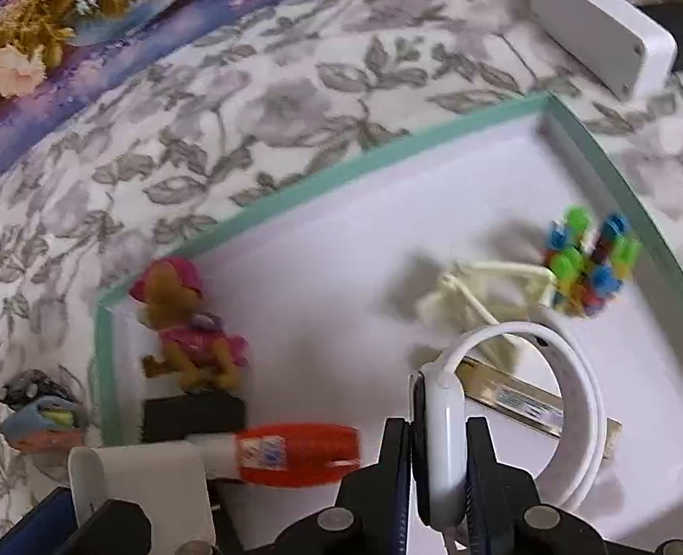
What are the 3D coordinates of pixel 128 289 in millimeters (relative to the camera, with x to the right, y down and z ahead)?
(-132, 5, 259)

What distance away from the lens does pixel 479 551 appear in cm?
6.8

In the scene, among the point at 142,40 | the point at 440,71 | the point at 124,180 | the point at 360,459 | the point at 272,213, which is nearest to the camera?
the point at 360,459

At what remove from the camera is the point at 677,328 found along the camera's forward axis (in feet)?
0.54

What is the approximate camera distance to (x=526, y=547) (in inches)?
2.60

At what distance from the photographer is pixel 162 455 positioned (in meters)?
0.15

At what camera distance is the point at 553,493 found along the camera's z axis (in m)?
0.10

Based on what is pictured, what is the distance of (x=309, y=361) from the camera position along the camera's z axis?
0.736ft

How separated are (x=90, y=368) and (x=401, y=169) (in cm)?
24.2

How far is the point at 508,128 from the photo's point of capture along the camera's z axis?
9.12 inches

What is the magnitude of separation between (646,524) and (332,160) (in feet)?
0.85

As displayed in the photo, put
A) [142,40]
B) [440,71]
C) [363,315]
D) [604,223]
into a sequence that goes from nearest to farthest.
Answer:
[604,223]
[363,315]
[440,71]
[142,40]

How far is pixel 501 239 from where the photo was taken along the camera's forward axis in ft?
0.71

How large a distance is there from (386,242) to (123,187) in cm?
23.4

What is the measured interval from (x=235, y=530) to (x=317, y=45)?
0.33 m

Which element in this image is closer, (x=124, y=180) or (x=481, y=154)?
(x=481, y=154)

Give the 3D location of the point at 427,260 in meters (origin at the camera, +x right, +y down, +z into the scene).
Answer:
(0.043, -0.009, 0.226)

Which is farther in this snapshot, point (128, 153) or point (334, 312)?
point (128, 153)

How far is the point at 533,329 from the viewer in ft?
0.38

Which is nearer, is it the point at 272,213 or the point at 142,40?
the point at 272,213

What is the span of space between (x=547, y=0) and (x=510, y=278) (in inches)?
8.86

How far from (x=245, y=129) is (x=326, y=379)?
19.5cm

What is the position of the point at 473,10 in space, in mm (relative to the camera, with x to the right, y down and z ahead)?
(92, -211, 303)
